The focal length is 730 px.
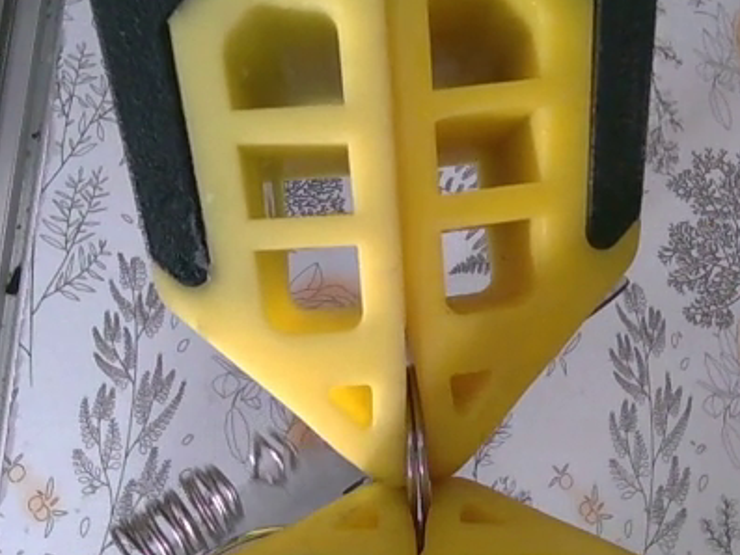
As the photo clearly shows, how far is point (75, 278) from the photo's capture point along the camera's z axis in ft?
0.918

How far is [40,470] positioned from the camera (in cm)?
26.6

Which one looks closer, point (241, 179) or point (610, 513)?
point (241, 179)

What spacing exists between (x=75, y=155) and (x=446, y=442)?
247 mm

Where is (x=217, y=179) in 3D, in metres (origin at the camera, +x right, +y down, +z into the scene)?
(-0.015, -0.010, 0.073)

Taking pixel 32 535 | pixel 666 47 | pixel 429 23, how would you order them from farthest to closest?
pixel 666 47 → pixel 32 535 → pixel 429 23

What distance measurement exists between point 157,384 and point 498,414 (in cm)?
21.3

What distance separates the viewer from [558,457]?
0.286 m

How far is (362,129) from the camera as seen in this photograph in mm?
70

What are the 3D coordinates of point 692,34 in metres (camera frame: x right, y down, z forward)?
(0.151, -0.114, 0.328)

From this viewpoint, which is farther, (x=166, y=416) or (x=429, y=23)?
(x=166, y=416)

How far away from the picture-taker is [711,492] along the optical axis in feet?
0.949

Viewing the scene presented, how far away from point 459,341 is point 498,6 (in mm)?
36

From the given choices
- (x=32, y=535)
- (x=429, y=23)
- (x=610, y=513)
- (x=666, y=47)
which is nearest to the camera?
(x=429, y=23)

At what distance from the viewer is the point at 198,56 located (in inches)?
2.67

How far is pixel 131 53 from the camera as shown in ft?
0.222

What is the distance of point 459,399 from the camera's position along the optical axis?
0.280 feet

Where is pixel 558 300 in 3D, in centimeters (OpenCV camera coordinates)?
(2.1, 0.3, 8.0)

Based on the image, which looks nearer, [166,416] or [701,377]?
[166,416]

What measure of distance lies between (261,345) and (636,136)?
0.148ft

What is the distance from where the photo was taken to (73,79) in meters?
0.294

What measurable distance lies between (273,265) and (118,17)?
29 mm

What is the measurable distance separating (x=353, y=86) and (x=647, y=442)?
0.862 feet
